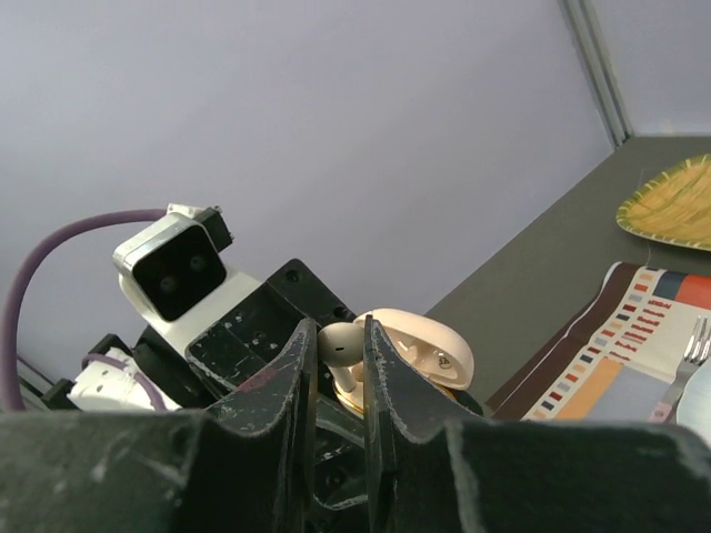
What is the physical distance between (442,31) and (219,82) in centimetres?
34.9

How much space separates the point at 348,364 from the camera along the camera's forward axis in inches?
5.87

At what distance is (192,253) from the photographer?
219 millimetres

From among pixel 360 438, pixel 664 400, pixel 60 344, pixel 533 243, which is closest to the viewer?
pixel 360 438

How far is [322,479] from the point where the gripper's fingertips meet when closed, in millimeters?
86

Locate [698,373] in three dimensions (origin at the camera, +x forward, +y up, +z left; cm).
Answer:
(36.7, -8.8, -29.3)

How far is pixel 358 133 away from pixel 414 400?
0.63 metres

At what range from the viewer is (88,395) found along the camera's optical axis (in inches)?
16.67

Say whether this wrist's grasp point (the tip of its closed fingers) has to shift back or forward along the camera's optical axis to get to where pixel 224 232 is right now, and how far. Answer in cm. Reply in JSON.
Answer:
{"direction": "forward", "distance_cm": 8.9}

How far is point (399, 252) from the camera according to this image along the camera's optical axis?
29.16 inches

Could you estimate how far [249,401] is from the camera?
81mm

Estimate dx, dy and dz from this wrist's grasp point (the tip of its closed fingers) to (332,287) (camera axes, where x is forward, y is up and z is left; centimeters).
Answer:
(57.0, -0.8, 3.3)

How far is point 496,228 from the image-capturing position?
0.79 metres

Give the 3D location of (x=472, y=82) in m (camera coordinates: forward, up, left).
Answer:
(0.706, 0.306, -0.192)

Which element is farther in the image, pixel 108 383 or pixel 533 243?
pixel 533 243

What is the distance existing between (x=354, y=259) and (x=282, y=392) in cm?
63.4

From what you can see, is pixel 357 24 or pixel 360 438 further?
pixel 357 24

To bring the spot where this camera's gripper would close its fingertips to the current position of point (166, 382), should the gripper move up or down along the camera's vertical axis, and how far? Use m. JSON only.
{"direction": "down", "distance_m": 0.053}

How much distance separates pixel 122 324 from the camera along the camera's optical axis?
63.3 cm

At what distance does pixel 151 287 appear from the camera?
0.683ft

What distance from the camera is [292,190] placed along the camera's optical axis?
0.66 metres

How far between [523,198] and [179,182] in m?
0.58

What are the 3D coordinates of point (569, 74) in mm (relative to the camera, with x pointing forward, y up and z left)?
(760, 344, -378)

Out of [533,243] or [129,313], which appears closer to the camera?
[129,313]

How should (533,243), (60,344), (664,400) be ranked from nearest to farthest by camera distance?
(664,400) → (60,344) → (533,243)

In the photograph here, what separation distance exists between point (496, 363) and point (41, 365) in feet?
2.07

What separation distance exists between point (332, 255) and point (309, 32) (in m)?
0.33
